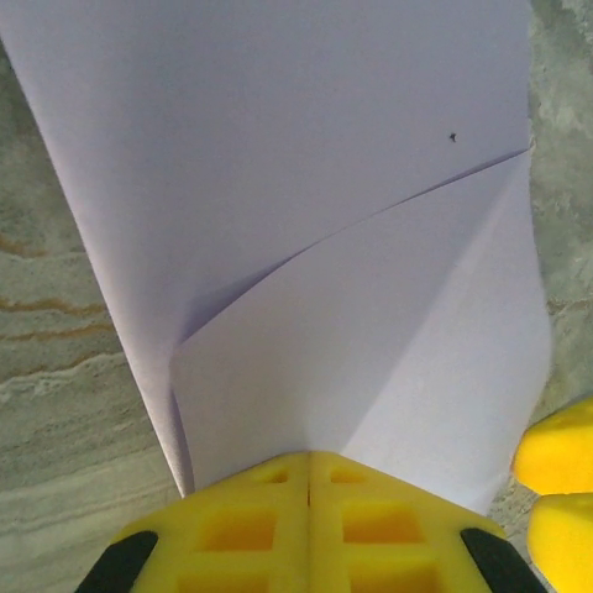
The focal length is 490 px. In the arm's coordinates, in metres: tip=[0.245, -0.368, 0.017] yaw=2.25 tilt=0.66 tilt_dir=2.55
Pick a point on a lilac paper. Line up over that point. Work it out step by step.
Lilac paper: pixel (304, 185)
Going straight down, the gripper lands at: (300, 476)
Gap right in the picture ≈ 0.001 m
Gap up in the picture ≈ 0.055 m
Picture right, in the arm's axes = (cos(yaw), sin(yaw)) = (cos(2.25), sin(2.25)) = (-0.628, 0.778)
Picture up, in the arm's axes = (-sin(yaw), cos(yaw)) = (-0.778, -0.628)
Move = gap right * picture right + gap up * picture up = 0.001 * (-0.628, 0.778) + 0.055 * (-0.778, -0.628) = (-0.043, -0.034) m
New position = tip + move = (0.245, -0.368) + (-0.043, -0.034) = (0.202, -0.402) m
Length of the move = sqrt((-0.043)^2 + (-0.034)^2) = 0.055 m
Lined up before moving (within 0.02 m)? 0.055 >= 0.02, so no
